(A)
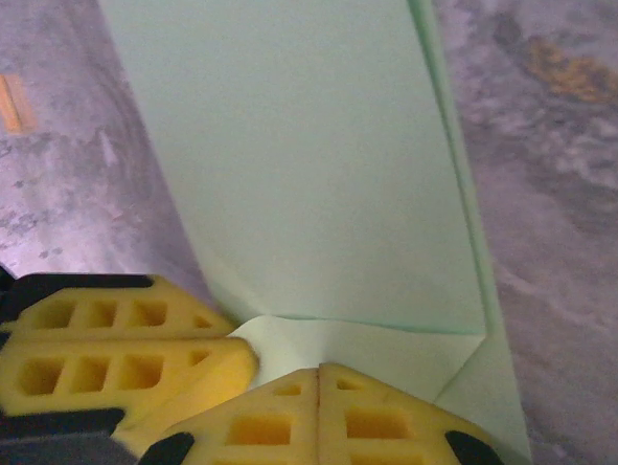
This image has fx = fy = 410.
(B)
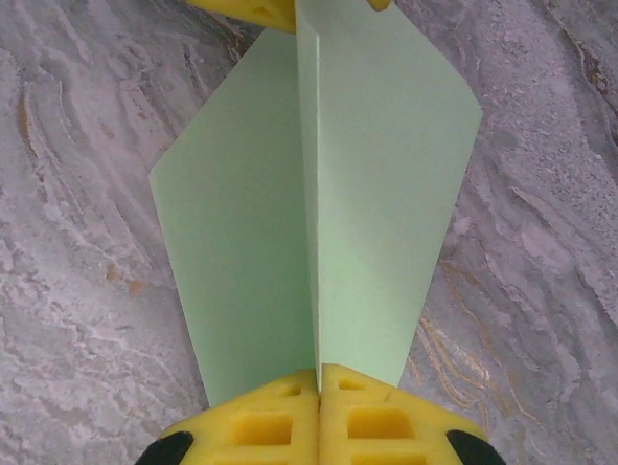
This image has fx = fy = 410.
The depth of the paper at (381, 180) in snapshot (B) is 14.9 cm.
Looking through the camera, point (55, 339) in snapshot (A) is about 10.9 cm away.
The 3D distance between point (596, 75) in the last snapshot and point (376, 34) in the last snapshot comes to 12.5 cm.
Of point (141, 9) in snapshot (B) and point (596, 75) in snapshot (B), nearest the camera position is point (141, 9) in snapshot (B).
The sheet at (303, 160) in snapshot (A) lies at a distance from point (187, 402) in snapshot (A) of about 6.9 cm.
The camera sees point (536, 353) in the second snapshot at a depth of 13.9 cm.
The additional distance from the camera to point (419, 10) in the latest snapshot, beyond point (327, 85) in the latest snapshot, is 3.4 cm.
